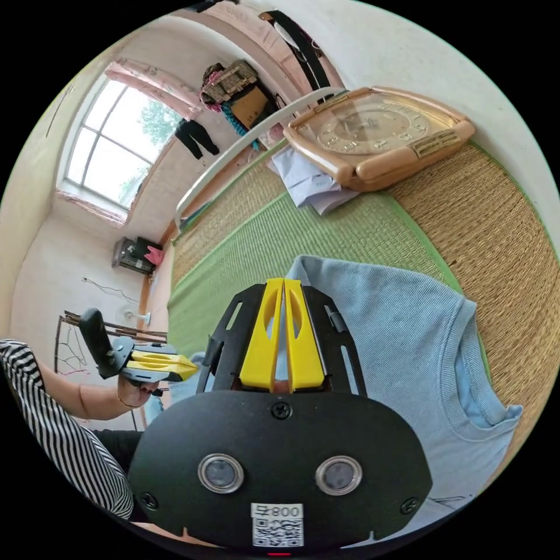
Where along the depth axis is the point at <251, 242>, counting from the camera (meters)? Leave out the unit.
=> 0.409
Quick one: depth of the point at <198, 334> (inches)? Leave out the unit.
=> 17.2
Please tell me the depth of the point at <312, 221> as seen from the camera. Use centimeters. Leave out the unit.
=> 32.1
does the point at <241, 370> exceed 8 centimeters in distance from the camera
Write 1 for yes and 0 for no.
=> 0
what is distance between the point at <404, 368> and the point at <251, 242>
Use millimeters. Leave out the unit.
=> 407
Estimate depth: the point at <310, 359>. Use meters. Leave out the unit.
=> 0.067
